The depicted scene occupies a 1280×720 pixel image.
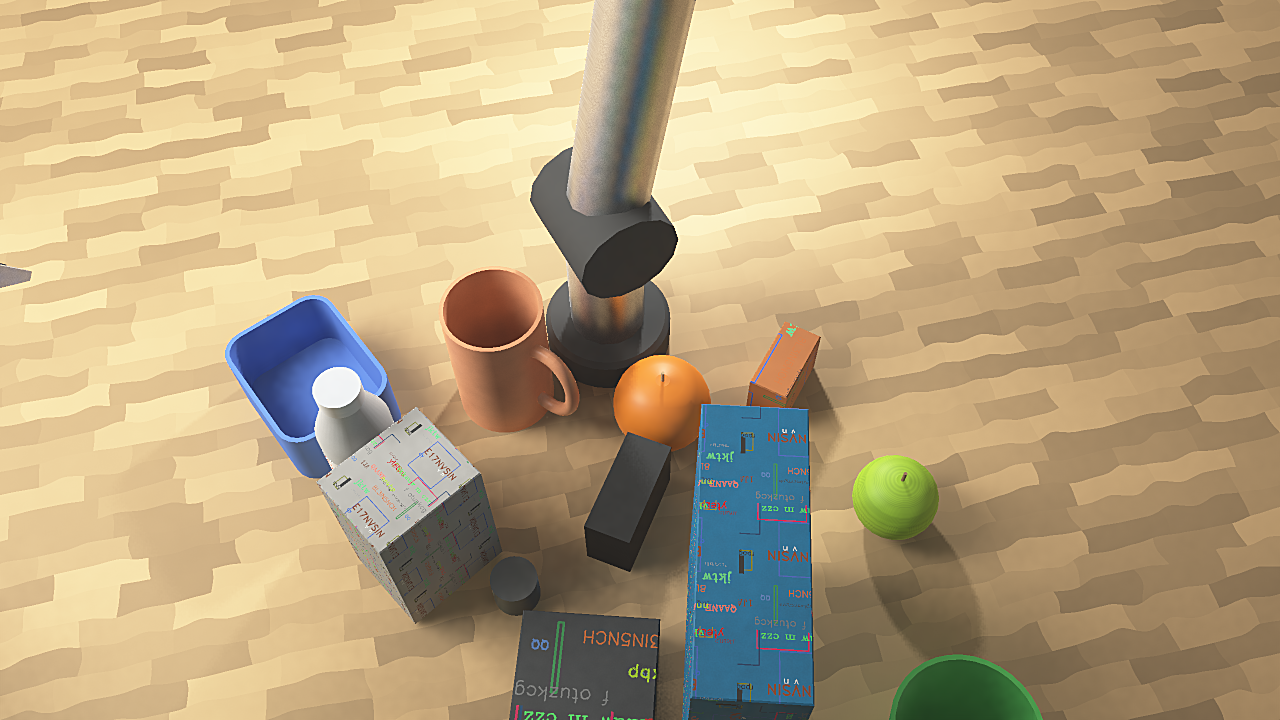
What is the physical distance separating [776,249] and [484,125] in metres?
0.29

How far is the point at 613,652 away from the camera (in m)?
0.74

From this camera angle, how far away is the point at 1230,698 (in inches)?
29.78

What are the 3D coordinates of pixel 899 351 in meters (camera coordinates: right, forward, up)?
(0.207, 0.903, 0.007)

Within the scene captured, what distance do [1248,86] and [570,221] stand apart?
0.70 m

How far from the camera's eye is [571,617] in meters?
0.75

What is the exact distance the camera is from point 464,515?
2.394ft

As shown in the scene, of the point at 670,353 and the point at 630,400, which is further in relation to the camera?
the point at 670,353

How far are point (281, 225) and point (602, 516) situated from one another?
1.353 feet

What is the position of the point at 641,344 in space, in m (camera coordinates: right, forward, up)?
(0.001, 0.866, 0.012)

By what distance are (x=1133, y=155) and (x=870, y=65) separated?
250 mm

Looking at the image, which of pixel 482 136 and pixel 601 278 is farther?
pixel 482 136

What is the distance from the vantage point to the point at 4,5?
1124 millimetres

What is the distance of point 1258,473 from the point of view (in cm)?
84.5

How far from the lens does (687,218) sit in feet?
3.20

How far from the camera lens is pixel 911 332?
2.996 feet

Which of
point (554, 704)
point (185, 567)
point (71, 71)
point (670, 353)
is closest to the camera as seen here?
point (554, 704)
